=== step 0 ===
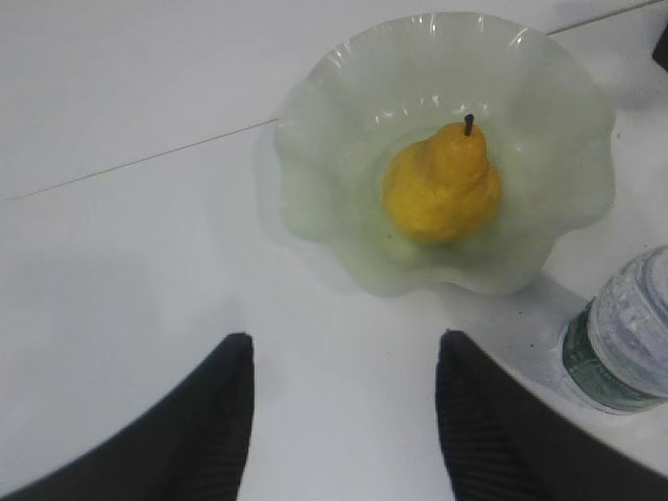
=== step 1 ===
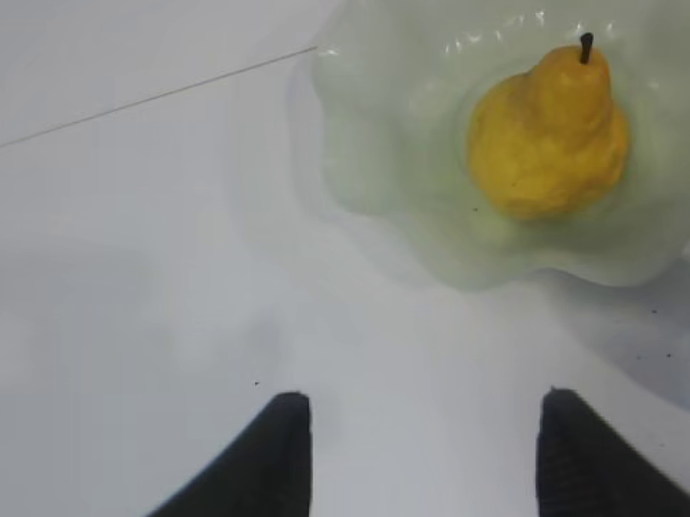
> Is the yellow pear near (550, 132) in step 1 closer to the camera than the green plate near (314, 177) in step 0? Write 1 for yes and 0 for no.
1
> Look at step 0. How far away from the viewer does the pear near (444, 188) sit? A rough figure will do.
31 centimeters.
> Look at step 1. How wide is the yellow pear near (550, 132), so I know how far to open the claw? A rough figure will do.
7 centimeters.
